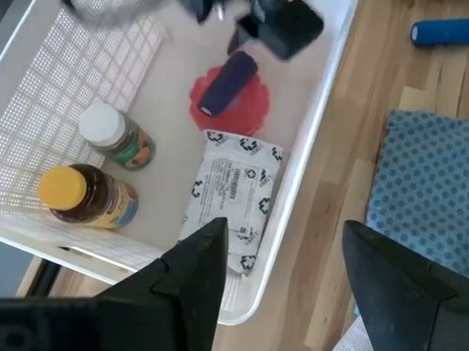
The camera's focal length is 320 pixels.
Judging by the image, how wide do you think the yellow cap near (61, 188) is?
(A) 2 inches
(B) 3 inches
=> A
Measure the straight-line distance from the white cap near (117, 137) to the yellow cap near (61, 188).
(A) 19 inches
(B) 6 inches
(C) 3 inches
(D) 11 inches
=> C
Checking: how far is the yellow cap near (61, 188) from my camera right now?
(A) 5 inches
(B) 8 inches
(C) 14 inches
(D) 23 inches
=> C
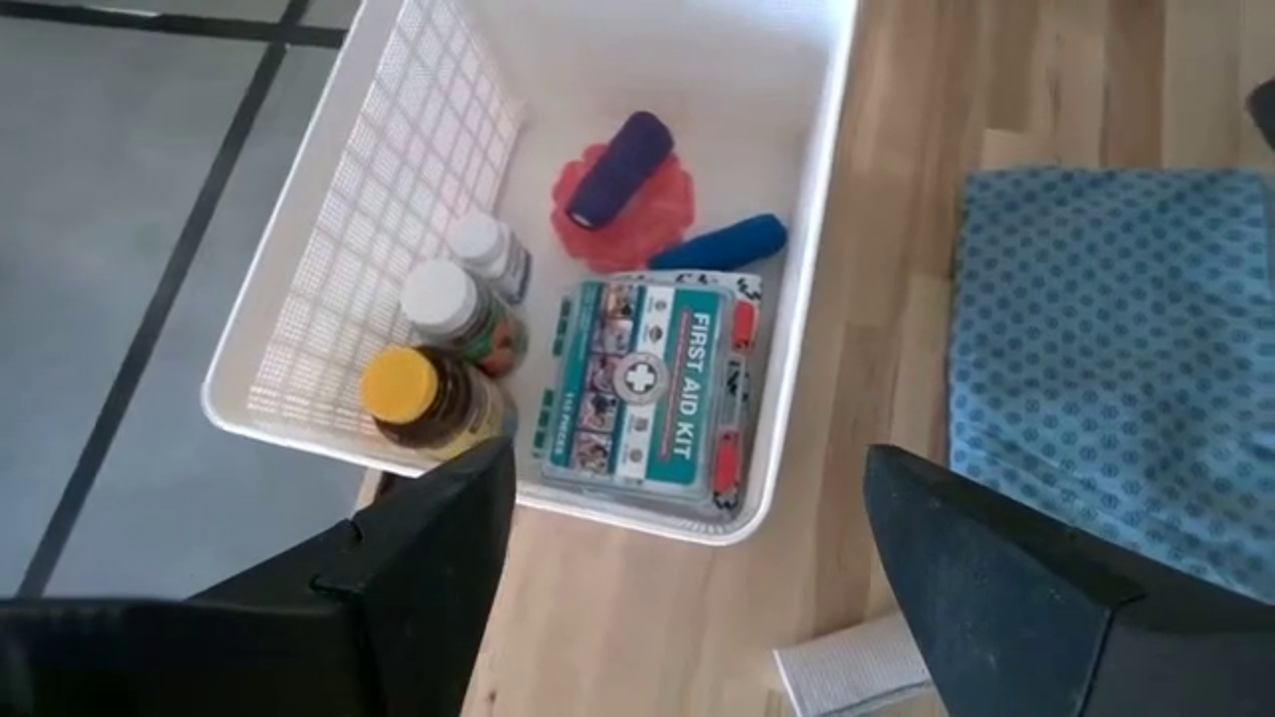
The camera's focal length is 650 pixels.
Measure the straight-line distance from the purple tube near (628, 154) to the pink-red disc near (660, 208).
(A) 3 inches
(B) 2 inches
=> B
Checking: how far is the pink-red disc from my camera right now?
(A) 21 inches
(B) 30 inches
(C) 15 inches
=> A
